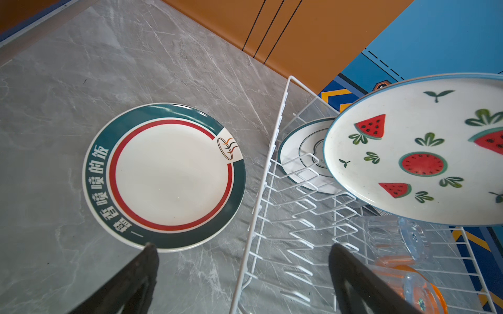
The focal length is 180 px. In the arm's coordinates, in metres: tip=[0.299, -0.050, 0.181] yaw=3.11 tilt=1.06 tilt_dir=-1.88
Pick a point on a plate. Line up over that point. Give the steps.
Plate: at (165, 175)
Where the gripper would land: (184, 260)
Offset right in the image ≈ -0.044 m
Offset up in the image ≈ 0.097 m
Image right, in the arm's axes = (cos(yaw), sin(yaw)) = (cos(3.11), sin(3.11)) = (-1.000, 0.032)
Image up, in the arm's axes = (-sin(yaw), cos(yaw)) = (-0.032, -1.000)
Move = offset right × image right + offset up × image up = -0.044 × (-1.000, 0.032) + 0.097 × (-0.032, -1.000) = (0.041, -0.098) m
Goal = tip + move = (0.299, -0.050) + (0.041, -0.098) = (0.340, -0.148) m
Distance to move = √(0.041² + (-0.098)²) = 0.106 m
Already lined up (within 0.02 m)? 0.106 ≥ 0.02, so no
